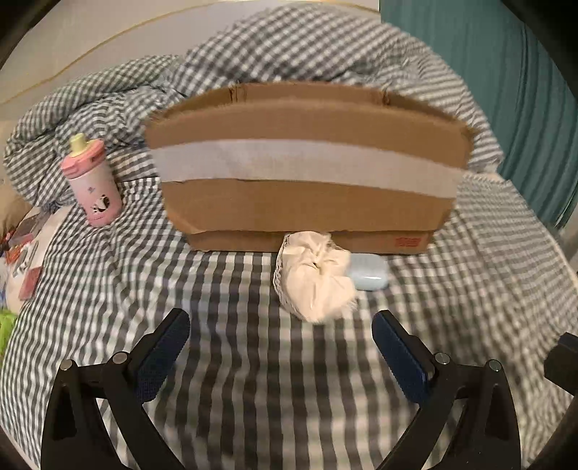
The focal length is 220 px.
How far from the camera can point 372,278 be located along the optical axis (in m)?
0.196

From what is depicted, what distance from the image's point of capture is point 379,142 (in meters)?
0.129

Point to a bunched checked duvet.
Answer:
(289, 47)

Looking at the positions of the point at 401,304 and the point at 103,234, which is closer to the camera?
the point at 401,304

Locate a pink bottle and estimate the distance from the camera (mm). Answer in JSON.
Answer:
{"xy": [93, 184], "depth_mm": 244}

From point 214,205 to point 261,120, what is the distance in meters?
0.079

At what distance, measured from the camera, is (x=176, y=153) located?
0.457 feet

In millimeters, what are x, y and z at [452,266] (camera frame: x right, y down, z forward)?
(208, 24, 210)

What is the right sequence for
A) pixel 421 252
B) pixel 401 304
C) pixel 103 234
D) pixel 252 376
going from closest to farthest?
pixel 252 376 < pixel 401 304 < pixel 421 252 < pixel 103 234

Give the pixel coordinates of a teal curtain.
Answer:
[505,72]

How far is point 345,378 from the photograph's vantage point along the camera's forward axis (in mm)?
146

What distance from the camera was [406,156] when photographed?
0.134 m

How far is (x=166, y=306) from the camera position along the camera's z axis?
0.185m

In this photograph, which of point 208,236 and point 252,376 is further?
point 208,236

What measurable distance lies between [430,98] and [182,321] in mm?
473

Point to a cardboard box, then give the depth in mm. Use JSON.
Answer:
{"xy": [307, 169], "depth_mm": 148}

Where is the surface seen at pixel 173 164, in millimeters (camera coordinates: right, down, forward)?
(-81, -62, 146)

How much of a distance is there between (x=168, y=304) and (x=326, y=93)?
13.75 inches

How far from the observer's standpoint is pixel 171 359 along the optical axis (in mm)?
83

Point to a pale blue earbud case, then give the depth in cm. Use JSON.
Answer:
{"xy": [371, 277], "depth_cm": 19.6}

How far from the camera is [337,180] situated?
0.501 feet

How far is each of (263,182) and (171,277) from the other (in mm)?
137

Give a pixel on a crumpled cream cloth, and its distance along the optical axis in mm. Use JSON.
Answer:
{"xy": [318, 281], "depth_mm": 172}
